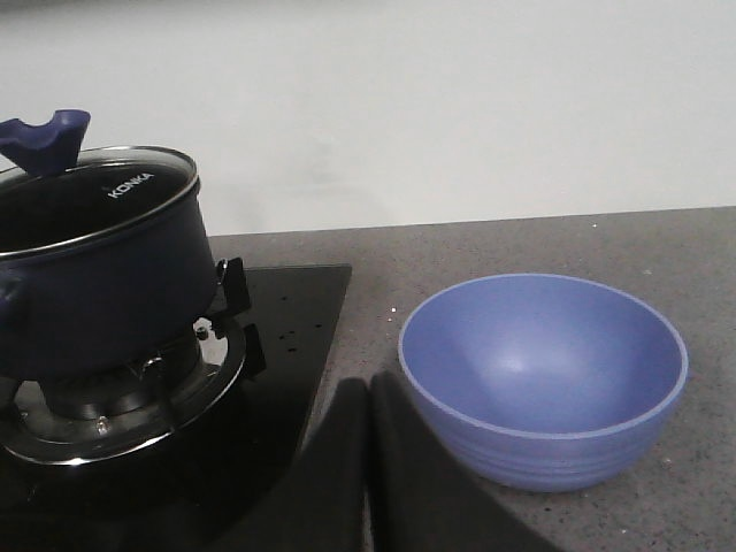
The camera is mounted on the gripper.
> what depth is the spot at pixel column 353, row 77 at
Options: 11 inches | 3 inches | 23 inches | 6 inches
23 inches
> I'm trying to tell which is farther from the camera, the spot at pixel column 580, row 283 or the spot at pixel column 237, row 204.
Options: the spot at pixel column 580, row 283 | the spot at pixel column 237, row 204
the spot at pixel column 237, row 204
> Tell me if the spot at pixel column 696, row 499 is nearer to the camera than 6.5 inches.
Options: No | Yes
No
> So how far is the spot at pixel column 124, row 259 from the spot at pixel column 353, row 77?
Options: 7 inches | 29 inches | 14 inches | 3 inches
14 inches
